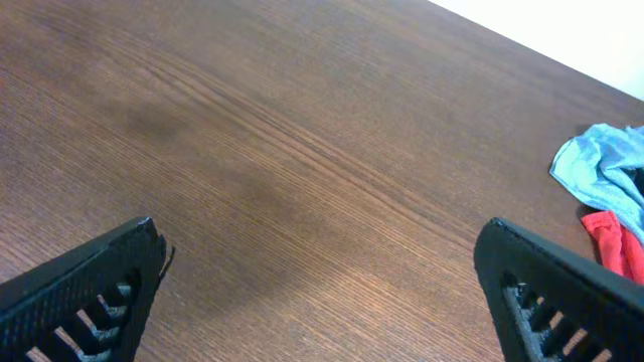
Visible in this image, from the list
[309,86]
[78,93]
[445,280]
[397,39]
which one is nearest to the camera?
[445,280]

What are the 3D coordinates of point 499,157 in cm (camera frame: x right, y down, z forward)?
(19.7, -2.4, 35.5)

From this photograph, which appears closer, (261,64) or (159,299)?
(159,299)

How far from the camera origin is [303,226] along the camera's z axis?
0.255 m

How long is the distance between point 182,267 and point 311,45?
300mm

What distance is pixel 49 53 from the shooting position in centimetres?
30.1

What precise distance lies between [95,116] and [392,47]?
0.356 meters

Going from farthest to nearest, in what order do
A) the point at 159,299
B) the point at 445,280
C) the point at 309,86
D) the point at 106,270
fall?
the point at 309,86 → the point at 445,280 → the point at 159,299 → the point at 106,270

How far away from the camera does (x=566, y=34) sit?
19.34 inches

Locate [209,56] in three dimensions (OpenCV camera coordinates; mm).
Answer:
(-117, -131, 348)

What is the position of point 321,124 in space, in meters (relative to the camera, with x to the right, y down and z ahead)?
(0.002, -0.055, 0.325)

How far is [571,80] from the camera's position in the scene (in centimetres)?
49.5

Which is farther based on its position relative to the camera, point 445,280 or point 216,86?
point 216,86

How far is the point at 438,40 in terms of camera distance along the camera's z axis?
0.479 meters

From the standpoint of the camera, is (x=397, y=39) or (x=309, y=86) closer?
(x=309, y=86)

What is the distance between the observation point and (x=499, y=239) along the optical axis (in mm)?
88

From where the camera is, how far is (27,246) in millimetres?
204

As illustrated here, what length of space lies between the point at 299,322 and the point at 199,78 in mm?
248

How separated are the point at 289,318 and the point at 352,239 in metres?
0.077

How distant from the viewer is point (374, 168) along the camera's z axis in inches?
12.04

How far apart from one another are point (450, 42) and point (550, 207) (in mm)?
285

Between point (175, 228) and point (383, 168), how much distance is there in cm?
18.6

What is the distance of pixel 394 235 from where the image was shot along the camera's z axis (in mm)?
268
